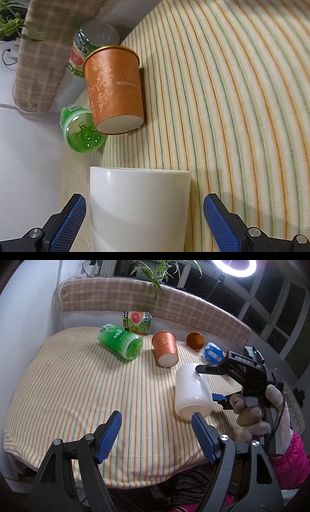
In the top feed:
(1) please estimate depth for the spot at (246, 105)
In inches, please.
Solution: 4.4 in
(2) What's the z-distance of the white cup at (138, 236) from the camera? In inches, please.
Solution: 3.4 in
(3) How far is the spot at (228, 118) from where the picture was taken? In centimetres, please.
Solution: 12.1 cm
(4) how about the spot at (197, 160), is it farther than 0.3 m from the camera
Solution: No
